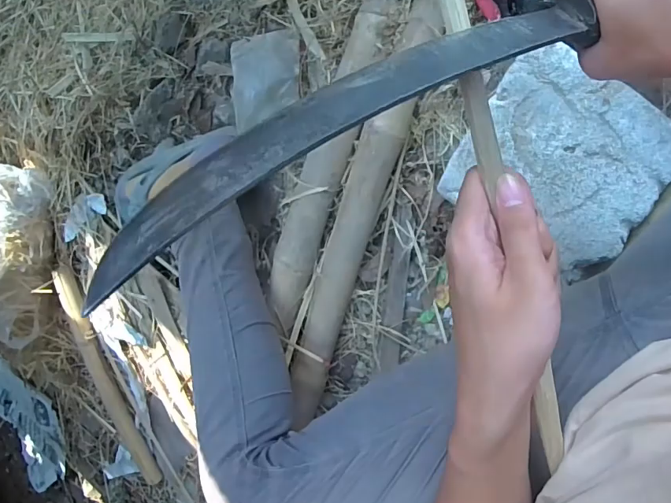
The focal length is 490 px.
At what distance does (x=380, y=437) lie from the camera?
401mm

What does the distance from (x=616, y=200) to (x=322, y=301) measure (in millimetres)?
361

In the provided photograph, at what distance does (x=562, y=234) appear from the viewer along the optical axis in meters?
0.431

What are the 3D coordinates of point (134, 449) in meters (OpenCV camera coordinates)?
(-0.441, 0.373, 0.873)

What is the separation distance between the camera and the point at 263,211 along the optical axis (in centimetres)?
67.8

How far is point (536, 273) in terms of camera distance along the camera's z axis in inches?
8.93

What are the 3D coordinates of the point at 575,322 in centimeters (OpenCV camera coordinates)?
(18.2, 5.5, 33.6)

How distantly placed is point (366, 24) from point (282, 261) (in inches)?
11.65

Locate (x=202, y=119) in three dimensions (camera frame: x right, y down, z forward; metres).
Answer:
(-0.200, -0.182, 0.658)

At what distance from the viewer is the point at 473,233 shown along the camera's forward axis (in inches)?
9.77

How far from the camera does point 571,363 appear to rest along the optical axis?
0.327 metres

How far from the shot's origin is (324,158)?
0.556 m

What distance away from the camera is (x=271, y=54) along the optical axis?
60.3cm

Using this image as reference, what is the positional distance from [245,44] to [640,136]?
1.631 feet

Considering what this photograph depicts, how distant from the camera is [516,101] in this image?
422 mm
